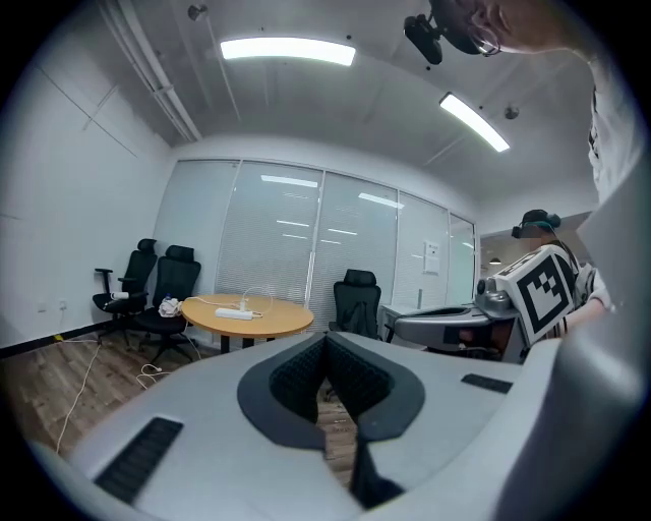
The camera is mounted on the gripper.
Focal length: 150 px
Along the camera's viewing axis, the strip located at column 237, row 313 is 81 centimeters out.
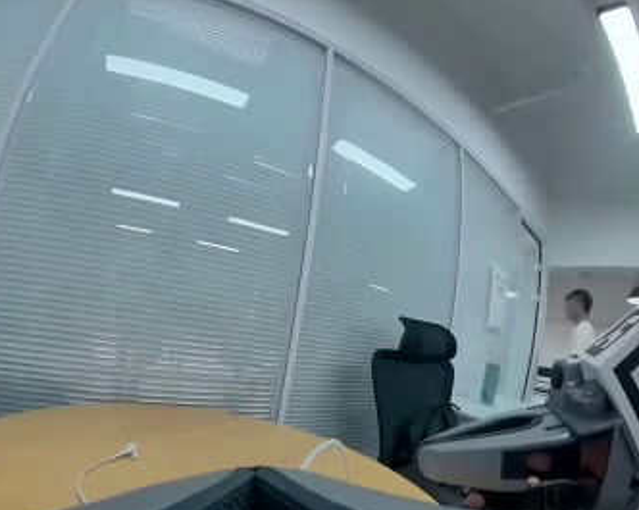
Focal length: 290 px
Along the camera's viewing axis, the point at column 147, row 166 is 81 centimeters out.
